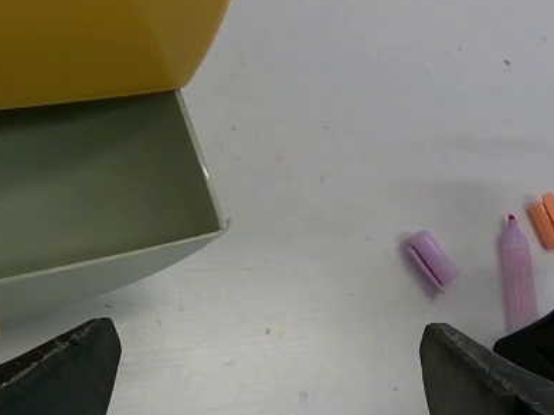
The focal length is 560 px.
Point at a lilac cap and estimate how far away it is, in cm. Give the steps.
Pixel: (425, 251)
Edge pixels: (412, 236), (449, 282)
Span in the image = √((449 - 412)² + (282 - 236)²) = 59 px
Actual span ≈ 4.1 cm
Depth = focal length · actual span / span in the image = 560 · 4.1 / 59 = 38.9 cm
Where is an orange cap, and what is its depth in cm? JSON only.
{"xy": [547, 215], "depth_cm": 45.2}
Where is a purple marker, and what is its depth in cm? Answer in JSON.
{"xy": [513, 245], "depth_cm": 43.5}
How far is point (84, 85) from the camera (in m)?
0.222
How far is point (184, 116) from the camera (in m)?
0.251
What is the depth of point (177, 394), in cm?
30.8
